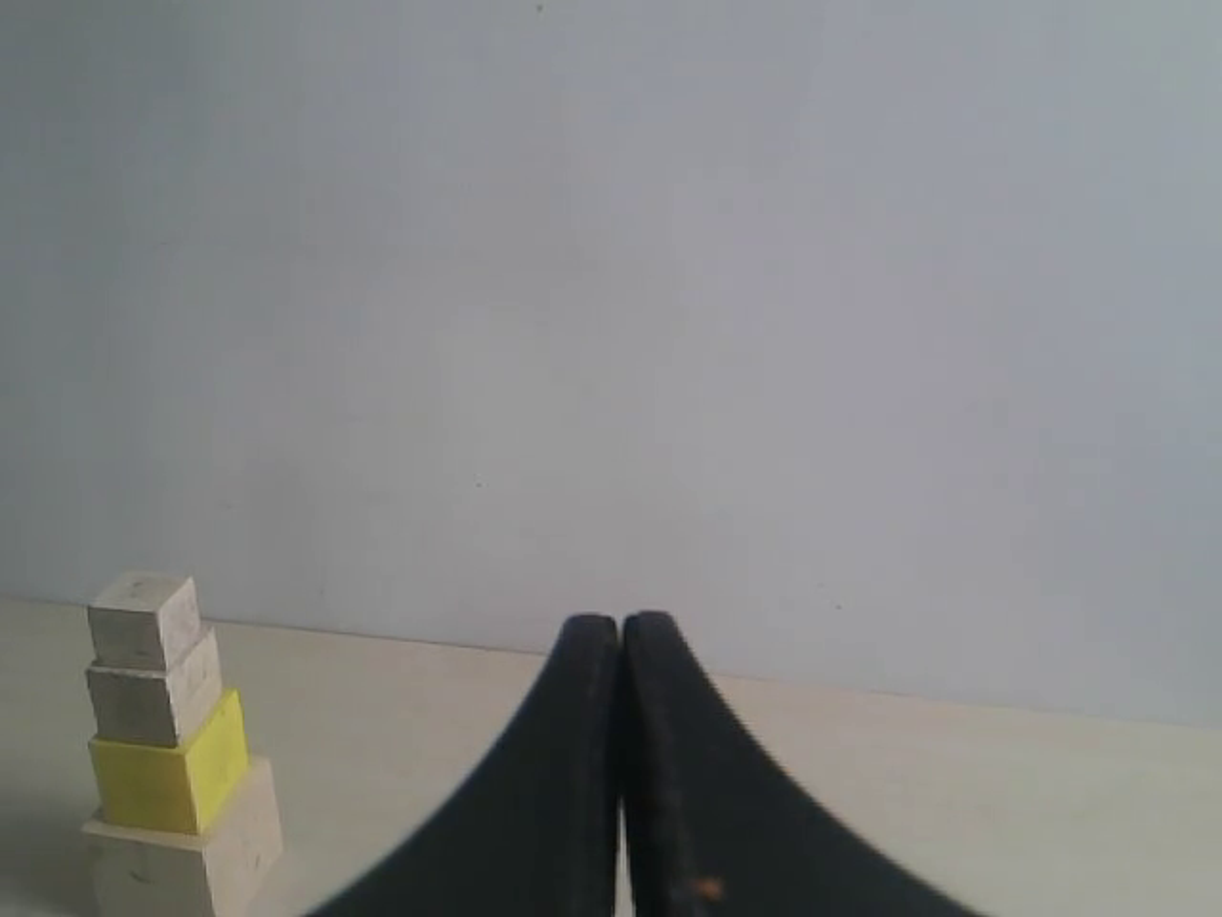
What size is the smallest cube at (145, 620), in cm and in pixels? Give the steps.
Actual size ≈ 5.3 cm
Opposite edges: (145, 574), (145, 669)
Size in pixels = 669 − 574 = 95 px
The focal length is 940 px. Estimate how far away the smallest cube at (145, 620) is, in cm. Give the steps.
Distance = focal length × actual size / size in pixels = 940 × 5.3 / 95 = 52.4 cm
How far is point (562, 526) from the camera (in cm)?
78.6
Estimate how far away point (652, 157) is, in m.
0.662
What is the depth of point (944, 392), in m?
0.688
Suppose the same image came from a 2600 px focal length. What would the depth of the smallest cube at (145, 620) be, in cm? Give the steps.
Distance = focal length × actual size / size in pixels = 2600 × 5.3 / 95 = 145.1 cm
